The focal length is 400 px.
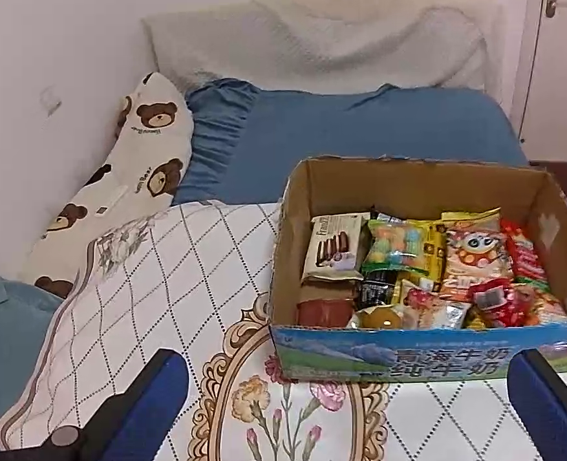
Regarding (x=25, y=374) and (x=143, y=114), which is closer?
(x=25, y=374)

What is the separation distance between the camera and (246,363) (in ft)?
1.416

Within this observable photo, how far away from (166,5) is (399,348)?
1799mm

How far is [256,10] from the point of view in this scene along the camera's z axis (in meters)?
1.519

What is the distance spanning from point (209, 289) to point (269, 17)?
1.415 meters

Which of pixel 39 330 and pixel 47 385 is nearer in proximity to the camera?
pixel 47 385

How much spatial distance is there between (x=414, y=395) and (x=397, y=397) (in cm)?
1.8

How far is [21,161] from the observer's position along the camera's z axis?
1.008 meters

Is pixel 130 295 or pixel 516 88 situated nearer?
pixel 130 295

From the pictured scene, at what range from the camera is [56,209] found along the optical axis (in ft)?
3.823

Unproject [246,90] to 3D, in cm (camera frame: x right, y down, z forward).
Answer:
(-17.6, -61.3, 168.0)

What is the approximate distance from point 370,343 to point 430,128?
121.9 cm

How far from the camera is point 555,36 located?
137.0cm

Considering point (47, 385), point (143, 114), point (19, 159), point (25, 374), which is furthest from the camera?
point (143, 114)

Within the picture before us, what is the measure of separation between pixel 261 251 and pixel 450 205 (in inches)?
10.40

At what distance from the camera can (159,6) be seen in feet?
5.128

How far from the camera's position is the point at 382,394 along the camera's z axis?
38.1cm

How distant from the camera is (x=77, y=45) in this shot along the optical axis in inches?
47.12

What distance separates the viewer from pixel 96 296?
21.91 inches

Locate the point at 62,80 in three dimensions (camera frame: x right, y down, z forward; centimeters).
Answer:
(-78.2, -50.7, 115.1)

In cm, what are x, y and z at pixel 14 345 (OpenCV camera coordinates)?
(-67.0, 26.8, 78.0)

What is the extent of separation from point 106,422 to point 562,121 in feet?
7.451

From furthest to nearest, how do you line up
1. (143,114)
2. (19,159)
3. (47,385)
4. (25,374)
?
(143,114)
(19,159)
(25,374)
(47,385)
